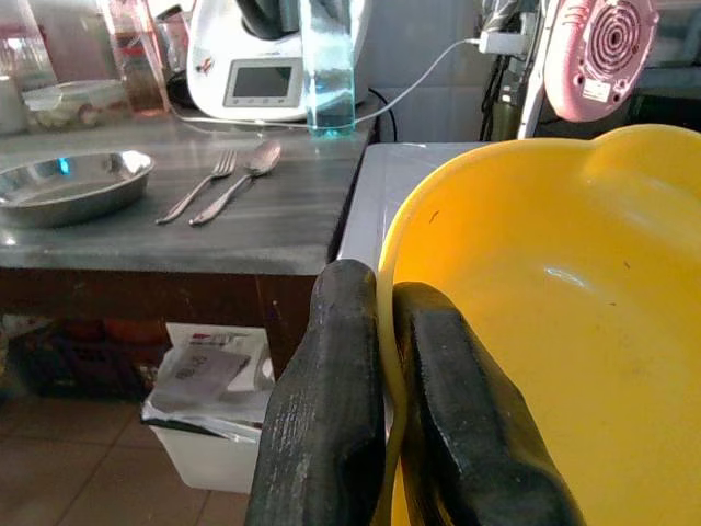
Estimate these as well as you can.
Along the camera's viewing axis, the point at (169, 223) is 40 cm out.
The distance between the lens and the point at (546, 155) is 13 cm.
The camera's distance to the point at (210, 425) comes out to 80 cm.
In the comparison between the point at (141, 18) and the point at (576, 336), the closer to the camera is the point at (576, 336).
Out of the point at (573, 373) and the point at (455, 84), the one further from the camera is the point at (455, 84).
